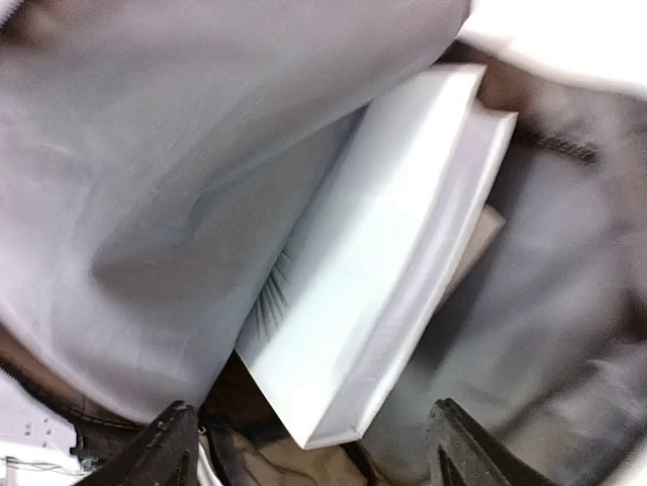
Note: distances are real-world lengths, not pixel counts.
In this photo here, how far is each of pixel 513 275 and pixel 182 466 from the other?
0.620 ft

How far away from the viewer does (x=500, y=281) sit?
0.611 ft

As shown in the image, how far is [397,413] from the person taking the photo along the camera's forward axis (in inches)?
8.10

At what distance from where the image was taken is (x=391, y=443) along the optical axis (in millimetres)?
201

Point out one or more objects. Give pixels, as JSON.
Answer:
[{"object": "bag", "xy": [222, 213]}]

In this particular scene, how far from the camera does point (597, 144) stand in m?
0.16

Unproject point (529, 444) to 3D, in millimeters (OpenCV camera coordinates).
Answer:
(112, 106, 138)

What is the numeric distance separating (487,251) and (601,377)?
0.10 m

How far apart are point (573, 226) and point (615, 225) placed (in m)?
0.03

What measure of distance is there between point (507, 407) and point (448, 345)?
0.181ft

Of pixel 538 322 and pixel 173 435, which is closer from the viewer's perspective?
pixel 173 435

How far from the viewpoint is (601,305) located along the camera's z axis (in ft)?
0.44

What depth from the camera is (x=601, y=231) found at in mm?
146

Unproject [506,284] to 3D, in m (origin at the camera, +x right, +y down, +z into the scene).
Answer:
(0.112, 0.024, 0.183)

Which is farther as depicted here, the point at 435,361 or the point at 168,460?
the point at 435,361

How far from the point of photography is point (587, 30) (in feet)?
0.60

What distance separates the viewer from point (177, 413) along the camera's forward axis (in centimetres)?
8.3

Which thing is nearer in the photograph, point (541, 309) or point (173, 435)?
point (173, 435)
